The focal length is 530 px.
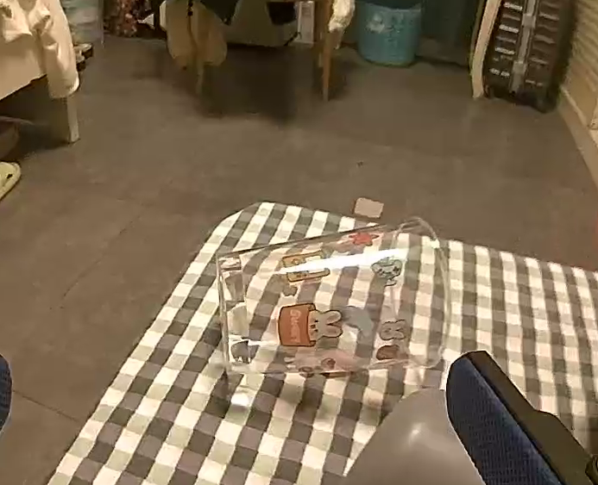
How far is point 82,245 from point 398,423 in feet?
3.514

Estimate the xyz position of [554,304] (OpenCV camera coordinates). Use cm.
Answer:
(16.2, 4.1, 30.8)

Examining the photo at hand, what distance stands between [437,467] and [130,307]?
2.973ft

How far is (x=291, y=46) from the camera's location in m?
2.343

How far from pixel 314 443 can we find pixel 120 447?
0.081 metres

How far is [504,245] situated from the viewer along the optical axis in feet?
4.200

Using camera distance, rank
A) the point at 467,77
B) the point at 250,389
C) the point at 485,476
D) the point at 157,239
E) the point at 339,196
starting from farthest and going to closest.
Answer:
the point at 467,77 > the point at 339,196 > the point at 157,239 > the point at 250,389 > the point at 485,476

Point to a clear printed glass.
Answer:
(325, 312)

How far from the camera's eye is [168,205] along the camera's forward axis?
1272 millimetres

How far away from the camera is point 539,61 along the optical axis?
1.985 meters

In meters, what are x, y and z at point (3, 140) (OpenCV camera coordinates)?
(-0.860, -0.292, 1.366)

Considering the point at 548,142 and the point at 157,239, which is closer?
the point at 157,239

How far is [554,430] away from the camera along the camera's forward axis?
82mm

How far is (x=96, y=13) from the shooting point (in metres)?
2.277

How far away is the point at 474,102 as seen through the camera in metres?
2.082

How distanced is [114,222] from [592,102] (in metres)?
1.712

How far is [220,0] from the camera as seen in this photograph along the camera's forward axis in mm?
1471

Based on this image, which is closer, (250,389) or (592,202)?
(250,389)
